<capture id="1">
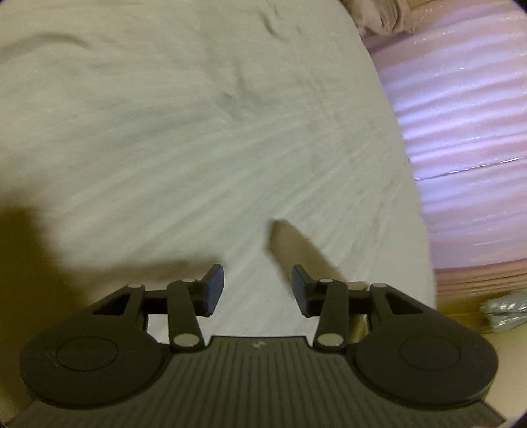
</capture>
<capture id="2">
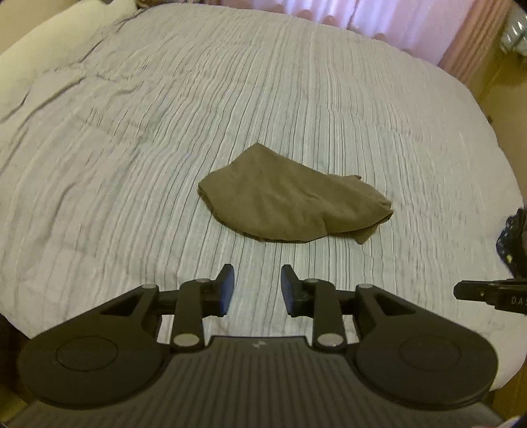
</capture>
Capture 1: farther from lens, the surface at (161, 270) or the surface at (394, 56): The surface at (394, 56).
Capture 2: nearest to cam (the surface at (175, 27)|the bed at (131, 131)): The bed at (131, 131).
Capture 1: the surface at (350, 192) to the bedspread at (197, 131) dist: 30.0 centimetres.
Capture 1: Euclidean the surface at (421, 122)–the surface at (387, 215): 109.7 centimetres.
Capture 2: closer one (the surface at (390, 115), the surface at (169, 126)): The surface at (169, 126).
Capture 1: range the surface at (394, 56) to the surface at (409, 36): 17.9 centimetres.
